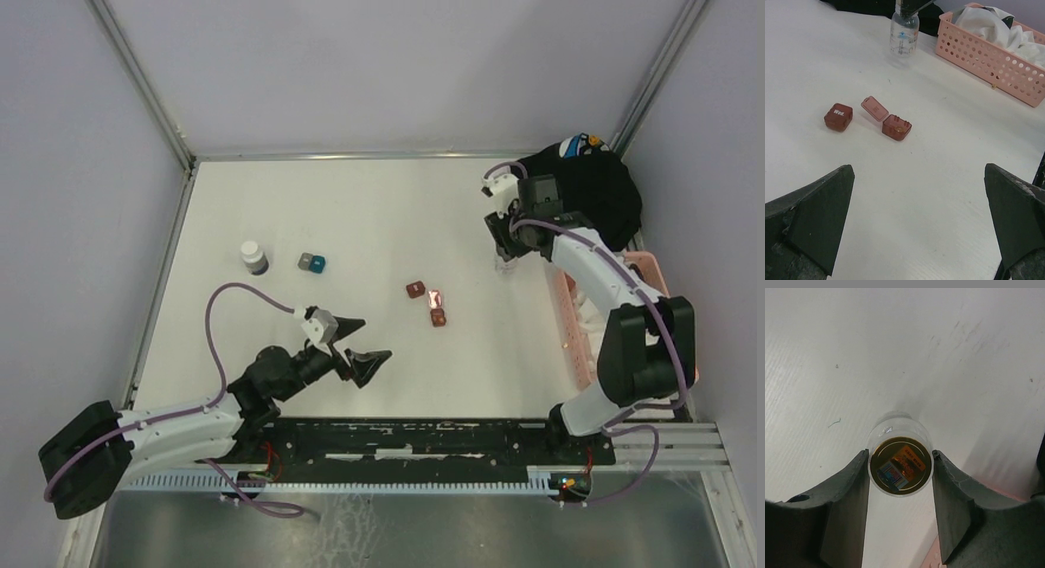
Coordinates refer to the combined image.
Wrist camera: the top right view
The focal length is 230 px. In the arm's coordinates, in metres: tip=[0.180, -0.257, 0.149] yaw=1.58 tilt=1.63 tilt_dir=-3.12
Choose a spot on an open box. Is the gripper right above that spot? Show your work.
Open box: at (897, 127)
Spot straight below the gripper: (893, 242)
Error right in the image ≈ -0.010 m
Error up in the image ≈ 0.153 m
Image right, in the arm's axes = (cos(yaw), sin(yaw)) = (cos(1.58), sin(1.58)) = (-0.009, 1.000)
Image up, in the arm's axes = (-sin(yaw), cos(yaw)) = (-1.000, -0.009)
Move = error right × image right + error up × image up = -0.010 × (-0.009, 1.000) + 0.153 × (-1.000, -0.009) = (-0.153, -0.011) m
New position = tip + move = (0.180, -0.257) + (-0.153, -0.011) = (0.027, -0.268) m
Distance to move = √((-0.153)² + (-0.011)²) = 0.153 m
Lined up (within 0.02 m)? 0.153 ≥ 0.02, so no
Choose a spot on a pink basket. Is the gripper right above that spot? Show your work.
Pink basket: at (1006, 64)
Spot straight below the gripper: (893, 242)
Error right in the image ≈ 0.198 m
Error up in the image ≈ 0.344 m
Image right, in the arm's axes = (cos(yaw), sin(yaw)) = (cos(1.58), sin(1.58)) = (-0.009, 1.000)
Image up, in the arm's axes = (-sin(yaw), cos(yaw)) = (-1.000, -0.009)
Move = error right × image right + error up × image up = 0.198 × (-0.009, 1.000) + 0.344 × (-1.000, -0.009) = (-0.346, 0.195) m
New position = tip + move = (0.180, -0.257) + (-0.346, 0.195) = (-0.166, -0.062) m
Distance to move = √((-0.346)² + 0.195²) = 0.397 m
Lined up (within 0.02 m)? 0.397 ≥ 0.02, so no
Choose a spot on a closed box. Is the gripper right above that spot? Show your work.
Closed box: at (838, 116)
Spot straight below the gripper: (893, 242)
Error right in the image ≈ -0.094 m
Error up in the image ≈ 0.155 m
Image right, in the arm's axes = (cos(yaw), sin(yaw)) = (cos(1.58), sin(1.58)) = (-0.009, 1.000)
Image up, in the arm's axes = (-sin(yaw), cos(yaw)) = (-1.000, -0.009)
Move = error right × image right + error up × image up = -0.094 × (-0.009, 1.000) + 0.155 × (-1.000, -0.009) = (-0.154, -0.095) m
New position = tip + move = (0.180, -0.257) + (-0.154, -0.095) = (0.026, -0.352) m
Distance to move = √((-0.154)² + (-0.095)²) = 0.181 m
Lined up (within 0.02 m)? 0.181 ≥ 0.02, so no
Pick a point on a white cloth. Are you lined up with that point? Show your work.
White cloth: at (994, 29)
Spot straight below the gripper: (893, 242)
Error right in the image ≈ 0.164 m
Error up in the image ≈ 0.395 m
Image right, in the arm's axes = (cos(yaw), sin(yaw)) = (cos(1.58), sin(1.58)) = (-0.009, 1.000)
Image up, in the arm's axes = (-sin(yaw), cos(yaw)) = (-1.000, -0.009)
Move = error right × image right + error up × image up = 0.164 × (-0.009, 1.000) + 0.395 × (-1.000, -0.009) = (-0.396, 0.160) m
New position = tip + move = (0.180, -0.257) + (-0.396, 0.160) = (-0.216, -0.097) m
Distance to move = √((-0.396)² + 0.160²) = 0.427 m
Lined up (within 0.02 m)? 0.427 ≥ 0.02, so no
